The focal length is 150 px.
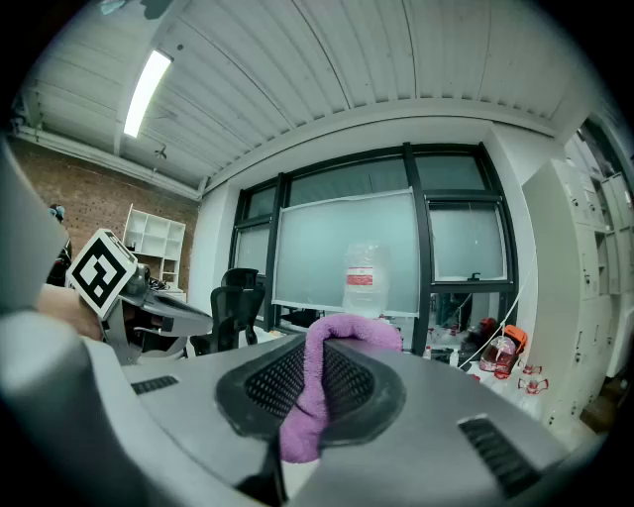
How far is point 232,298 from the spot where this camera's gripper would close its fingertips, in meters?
1.11

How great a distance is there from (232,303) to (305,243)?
1.01 meters

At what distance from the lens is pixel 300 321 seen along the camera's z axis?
206.0 centimetres

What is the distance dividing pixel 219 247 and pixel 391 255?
2315 millimetres

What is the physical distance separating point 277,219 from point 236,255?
37.98 inches

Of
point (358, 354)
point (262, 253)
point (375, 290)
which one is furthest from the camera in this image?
point (262, 253)

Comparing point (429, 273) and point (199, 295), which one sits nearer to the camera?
point (429, 273)

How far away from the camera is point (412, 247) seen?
1.22 m

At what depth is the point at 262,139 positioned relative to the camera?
1650 millimetres

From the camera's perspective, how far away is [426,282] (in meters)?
1.07

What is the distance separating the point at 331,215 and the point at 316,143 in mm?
872

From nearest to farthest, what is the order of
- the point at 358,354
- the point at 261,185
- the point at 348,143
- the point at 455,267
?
the point at 358,354, the point at 455,267, the point at 348,143, the point at 261,185

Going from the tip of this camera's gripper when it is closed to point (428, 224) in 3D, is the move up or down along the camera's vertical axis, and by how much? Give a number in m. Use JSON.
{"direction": "up", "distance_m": 0.356}

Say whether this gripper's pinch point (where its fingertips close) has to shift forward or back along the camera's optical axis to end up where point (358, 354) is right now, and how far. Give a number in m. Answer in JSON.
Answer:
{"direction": "back", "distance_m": 0.034}

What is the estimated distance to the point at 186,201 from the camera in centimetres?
232.5

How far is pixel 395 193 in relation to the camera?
1347mm

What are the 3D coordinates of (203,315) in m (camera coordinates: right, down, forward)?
(-0.168, 0.084, 0.182)

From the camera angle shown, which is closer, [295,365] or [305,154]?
[295,365]

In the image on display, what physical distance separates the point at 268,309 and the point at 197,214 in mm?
2561

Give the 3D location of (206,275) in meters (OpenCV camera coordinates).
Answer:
(-1.724, 0.265, 2.018)

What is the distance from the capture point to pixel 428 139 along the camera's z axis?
1132mm

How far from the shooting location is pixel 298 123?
56.49 inches

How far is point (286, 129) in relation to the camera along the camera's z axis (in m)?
1.52

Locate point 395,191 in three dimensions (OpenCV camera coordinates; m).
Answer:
(0.797, -0.683, 1.345)

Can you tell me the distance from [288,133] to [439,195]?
6.050 ft

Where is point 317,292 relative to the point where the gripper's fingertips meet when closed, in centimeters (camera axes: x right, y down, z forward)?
(1.0, 31.2, 147.6)

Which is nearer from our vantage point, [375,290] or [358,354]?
[358,354]
